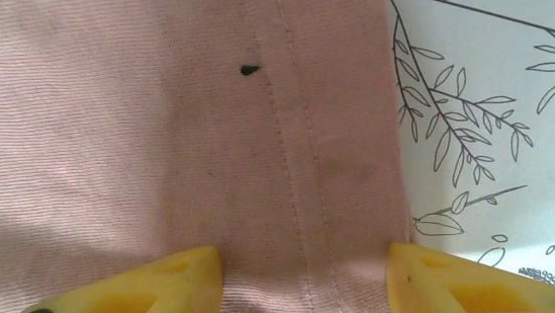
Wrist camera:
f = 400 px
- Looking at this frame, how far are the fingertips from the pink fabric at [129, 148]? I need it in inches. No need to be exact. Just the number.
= 2
